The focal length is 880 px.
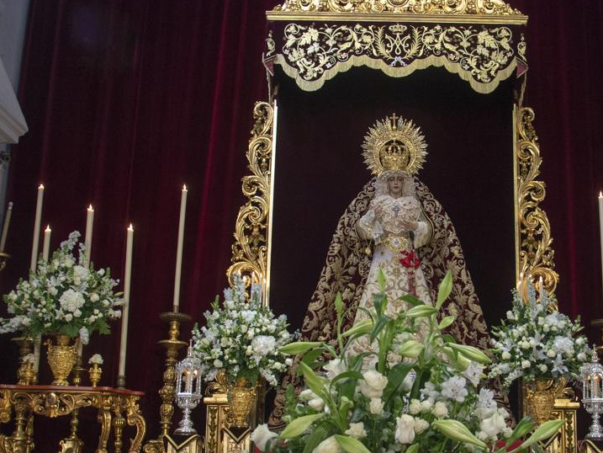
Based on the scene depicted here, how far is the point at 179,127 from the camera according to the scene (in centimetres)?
849

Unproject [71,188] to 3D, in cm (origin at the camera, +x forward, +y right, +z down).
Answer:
(841, -210, -35)

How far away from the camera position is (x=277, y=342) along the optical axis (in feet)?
21.4

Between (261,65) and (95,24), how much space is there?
5.54ft

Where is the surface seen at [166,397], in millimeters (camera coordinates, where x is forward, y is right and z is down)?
(6926, -1046, 1329)

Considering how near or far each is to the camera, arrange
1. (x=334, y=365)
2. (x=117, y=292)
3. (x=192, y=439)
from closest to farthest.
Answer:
(x=334, y=365)
(x=192, y=439)
(x=117, y=292)

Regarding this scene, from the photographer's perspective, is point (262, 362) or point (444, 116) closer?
point (262, 362)

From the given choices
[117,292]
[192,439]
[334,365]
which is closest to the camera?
[334,365]

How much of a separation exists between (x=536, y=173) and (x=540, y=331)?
78.9 inches

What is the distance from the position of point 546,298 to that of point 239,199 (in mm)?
2981

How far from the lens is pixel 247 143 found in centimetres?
838

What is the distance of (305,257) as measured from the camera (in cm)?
792

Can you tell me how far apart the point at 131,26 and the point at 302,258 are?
116 inches

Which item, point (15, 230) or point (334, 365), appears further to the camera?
point (15, 230)

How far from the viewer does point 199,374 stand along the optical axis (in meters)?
6.62

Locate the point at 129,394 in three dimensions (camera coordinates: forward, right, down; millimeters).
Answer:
(6899, -1321, 1299)

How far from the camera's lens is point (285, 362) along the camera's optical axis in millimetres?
6557

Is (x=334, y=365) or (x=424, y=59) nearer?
(x=334, y=365)

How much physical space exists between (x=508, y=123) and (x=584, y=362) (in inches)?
103

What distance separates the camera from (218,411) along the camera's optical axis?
6663 mm

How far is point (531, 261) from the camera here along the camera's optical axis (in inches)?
303

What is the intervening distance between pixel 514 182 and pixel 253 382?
10.1 feet

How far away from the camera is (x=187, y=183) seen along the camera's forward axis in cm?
833
